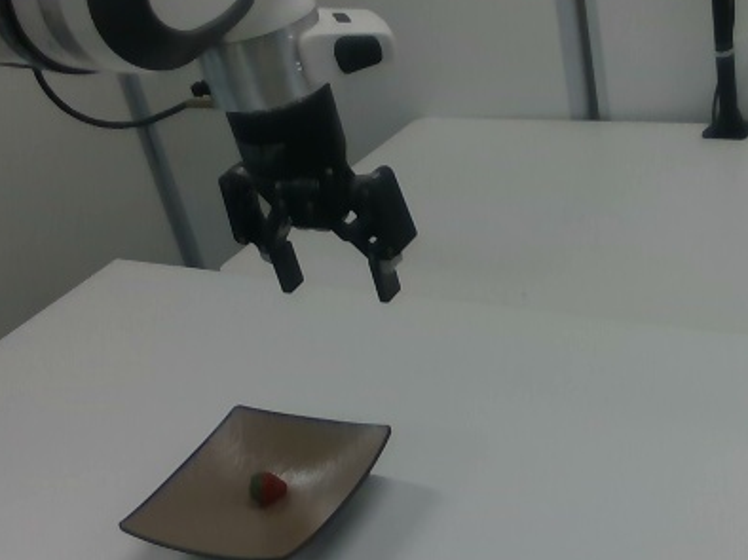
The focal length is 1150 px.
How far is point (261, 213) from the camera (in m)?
0.898
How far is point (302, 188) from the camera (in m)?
0.835
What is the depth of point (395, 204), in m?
0.826
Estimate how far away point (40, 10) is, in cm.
67.1
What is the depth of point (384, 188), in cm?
81.5
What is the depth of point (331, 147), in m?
0.808
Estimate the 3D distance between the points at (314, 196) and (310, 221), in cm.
2.7
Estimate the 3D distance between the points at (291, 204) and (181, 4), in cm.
20.6
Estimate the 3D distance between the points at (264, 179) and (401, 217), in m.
0.100
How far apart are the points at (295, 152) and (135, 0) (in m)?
0.171
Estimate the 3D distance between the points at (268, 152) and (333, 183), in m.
0.051
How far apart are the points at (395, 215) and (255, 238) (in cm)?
13.4
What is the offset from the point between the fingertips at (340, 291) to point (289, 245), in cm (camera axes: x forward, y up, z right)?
0.7, 3.6, -4.1
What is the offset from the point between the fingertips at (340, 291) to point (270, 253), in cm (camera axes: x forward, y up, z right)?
-0.1, 3.0, -5.5
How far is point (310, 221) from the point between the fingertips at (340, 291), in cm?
7.0
